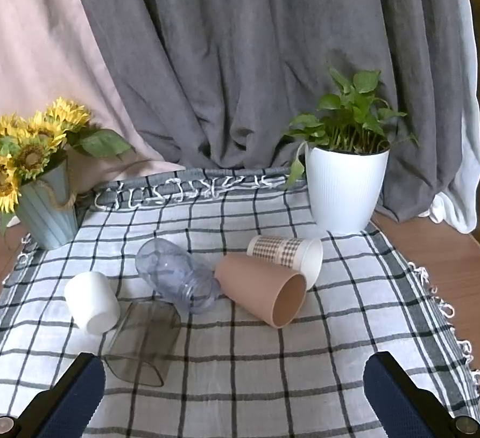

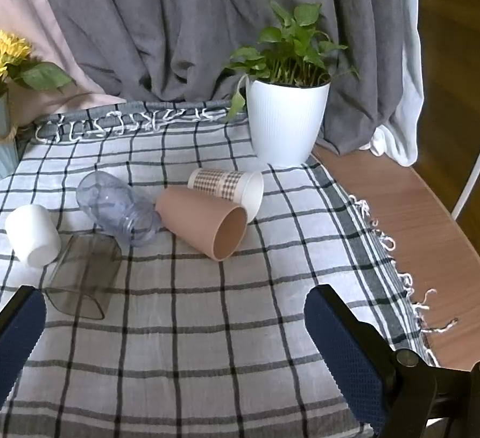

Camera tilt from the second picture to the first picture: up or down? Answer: up
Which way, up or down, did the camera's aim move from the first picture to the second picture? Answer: down
